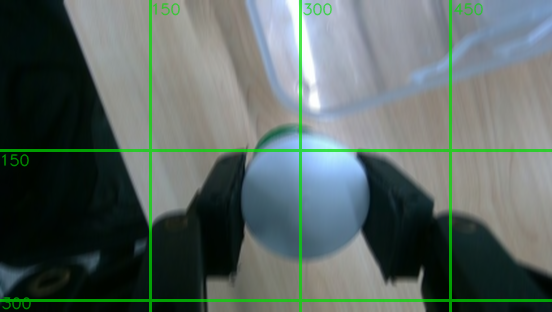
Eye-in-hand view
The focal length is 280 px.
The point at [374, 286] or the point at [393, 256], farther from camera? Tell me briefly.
That's the point at [374, 286].
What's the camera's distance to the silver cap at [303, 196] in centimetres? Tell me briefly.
Somewhere near 8.5cm.
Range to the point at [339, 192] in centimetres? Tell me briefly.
8.5cm from the camera.
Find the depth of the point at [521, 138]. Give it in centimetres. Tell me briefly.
The point at [521, 138] sits about 27.3cm away.
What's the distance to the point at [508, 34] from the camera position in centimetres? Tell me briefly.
About 26.6cm.
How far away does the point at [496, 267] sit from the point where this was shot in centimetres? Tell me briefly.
5.3cm, roughly.
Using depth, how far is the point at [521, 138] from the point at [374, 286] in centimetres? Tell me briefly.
Close to 20.4cm.
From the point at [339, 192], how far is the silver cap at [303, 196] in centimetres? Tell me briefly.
roughly 1.1cm
